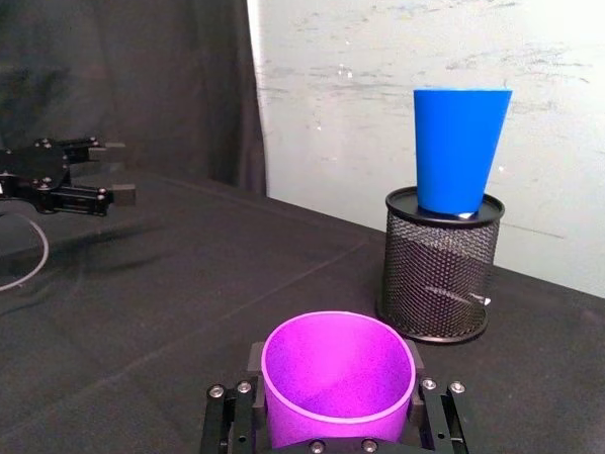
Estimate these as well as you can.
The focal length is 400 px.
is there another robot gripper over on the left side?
yes, there's a black gripper sticking in from the left edge.
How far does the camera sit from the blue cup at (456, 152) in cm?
The camera sees the blue cup at (456, 152) at a depth of 25.9 centimeters.
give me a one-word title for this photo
cups
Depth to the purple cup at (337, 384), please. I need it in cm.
From the look of it, the purple cup at (337, 384) is 16.7 centimeters from the camera.
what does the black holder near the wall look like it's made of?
it looks like it's made of metal mesh.
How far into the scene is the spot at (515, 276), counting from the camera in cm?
In this image, the depth of the spot at (515, 276) is roughly 39.4 centimeters.
